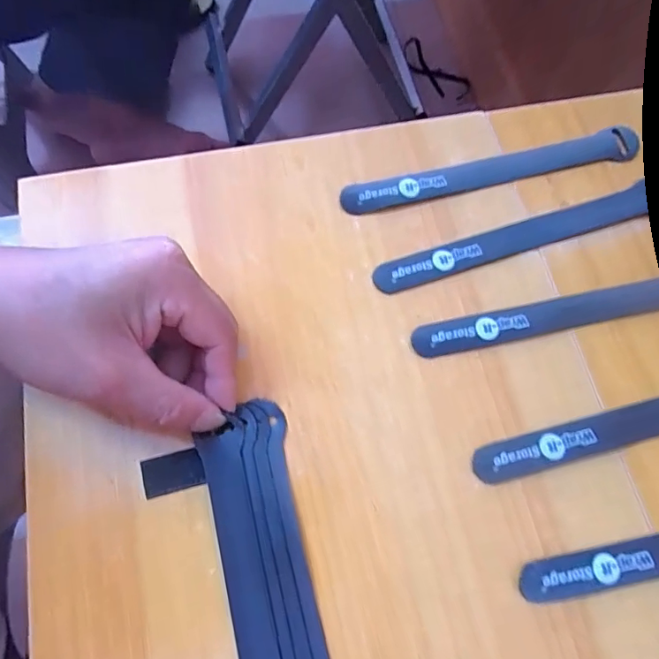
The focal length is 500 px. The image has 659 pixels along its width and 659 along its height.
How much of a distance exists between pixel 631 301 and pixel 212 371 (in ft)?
0.785

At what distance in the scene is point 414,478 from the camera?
256 millimetres

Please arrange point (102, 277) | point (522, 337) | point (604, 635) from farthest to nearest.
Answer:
point (522, 337) > point (604, 635) > point (102, 277)

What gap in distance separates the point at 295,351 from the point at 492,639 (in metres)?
0.167

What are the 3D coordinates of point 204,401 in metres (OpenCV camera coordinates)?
(-0.059, 0.034, 0.237)

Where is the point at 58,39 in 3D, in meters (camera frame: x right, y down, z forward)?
(-0.416, -0.446, 0.769)

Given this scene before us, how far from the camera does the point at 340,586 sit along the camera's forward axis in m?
0.240

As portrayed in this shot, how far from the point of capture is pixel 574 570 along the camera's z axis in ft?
0.787

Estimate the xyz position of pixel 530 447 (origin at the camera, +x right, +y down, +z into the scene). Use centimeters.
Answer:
(10.4, 6.1, 26.0)

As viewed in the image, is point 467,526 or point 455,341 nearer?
point 467,526

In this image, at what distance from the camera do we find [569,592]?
238 mm

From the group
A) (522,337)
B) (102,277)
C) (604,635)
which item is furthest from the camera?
(522,337)

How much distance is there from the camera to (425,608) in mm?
236

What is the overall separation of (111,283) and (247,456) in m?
0.107

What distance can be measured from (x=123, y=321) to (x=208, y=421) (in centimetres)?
6.7

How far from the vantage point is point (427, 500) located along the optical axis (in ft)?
0.830

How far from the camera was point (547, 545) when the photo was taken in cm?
24.5

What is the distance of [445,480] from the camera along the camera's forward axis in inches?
10.08

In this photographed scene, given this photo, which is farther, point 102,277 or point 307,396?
point 307,396

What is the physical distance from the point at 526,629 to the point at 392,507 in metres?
0.080

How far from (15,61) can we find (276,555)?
1.046m

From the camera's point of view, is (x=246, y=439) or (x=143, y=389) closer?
(x=143, y=389)

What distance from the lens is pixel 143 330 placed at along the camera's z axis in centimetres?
21.3
